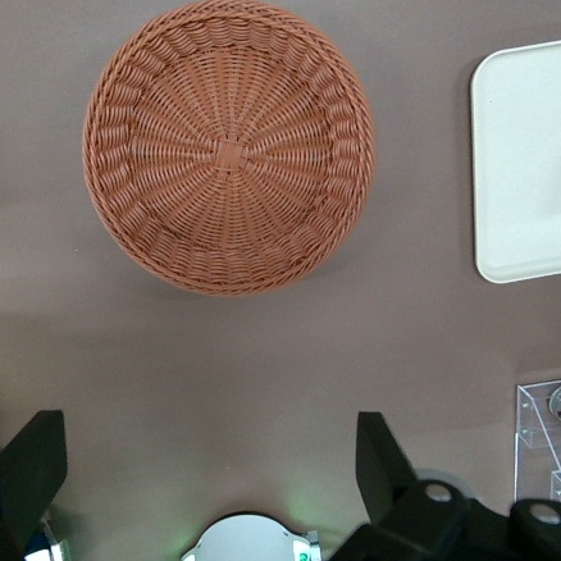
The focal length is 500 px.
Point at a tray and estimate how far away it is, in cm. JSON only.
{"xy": [548, 215], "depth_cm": 58.6}
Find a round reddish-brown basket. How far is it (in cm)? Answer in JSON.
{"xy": [229, 131], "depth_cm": 53.2}
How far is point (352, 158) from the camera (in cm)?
51.3
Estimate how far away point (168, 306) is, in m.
0.61
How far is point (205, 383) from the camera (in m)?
0.64
